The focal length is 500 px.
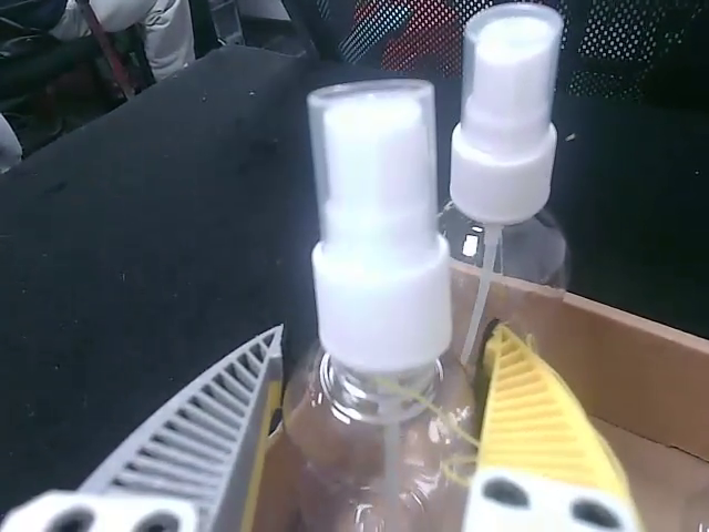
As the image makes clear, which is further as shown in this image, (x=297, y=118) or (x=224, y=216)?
(x=297, y=118)

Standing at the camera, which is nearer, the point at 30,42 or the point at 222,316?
the point at 222,316

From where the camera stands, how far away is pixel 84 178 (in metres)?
0.370

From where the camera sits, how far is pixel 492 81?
93 millimetres

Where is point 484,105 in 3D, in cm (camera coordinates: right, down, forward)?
(2.8, -3.0, 9.8)

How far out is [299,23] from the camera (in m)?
0.453

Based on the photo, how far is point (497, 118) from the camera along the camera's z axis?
98mm

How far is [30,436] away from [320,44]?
382 mm

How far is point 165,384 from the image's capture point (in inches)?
9.02

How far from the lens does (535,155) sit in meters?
0.103

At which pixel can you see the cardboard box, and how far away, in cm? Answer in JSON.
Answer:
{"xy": [620, 345], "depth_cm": 16.2}

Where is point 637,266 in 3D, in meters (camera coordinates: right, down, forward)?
(0.147, 0.003, 0.251)

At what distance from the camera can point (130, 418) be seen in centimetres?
21.8

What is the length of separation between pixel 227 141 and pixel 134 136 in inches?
3.29

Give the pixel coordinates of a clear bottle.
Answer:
(371, 433)

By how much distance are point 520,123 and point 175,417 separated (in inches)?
3.35

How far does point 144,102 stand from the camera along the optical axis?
0.460 meters

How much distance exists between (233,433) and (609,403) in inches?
5.85

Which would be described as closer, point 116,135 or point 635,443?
point 635,443
